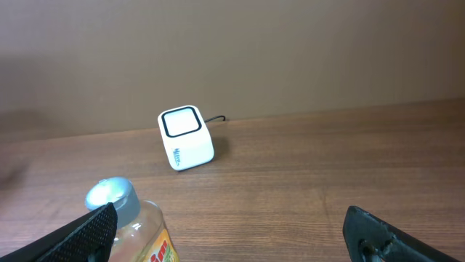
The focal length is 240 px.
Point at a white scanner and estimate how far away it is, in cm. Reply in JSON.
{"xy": [186, 137], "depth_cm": 45.1}
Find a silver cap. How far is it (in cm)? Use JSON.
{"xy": [113, 190], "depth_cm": 16.0}
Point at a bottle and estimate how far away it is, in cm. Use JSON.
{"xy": [142, 244], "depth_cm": 16.9}
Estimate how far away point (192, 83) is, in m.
0.600
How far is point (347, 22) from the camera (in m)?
0.497
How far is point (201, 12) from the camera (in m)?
0.520
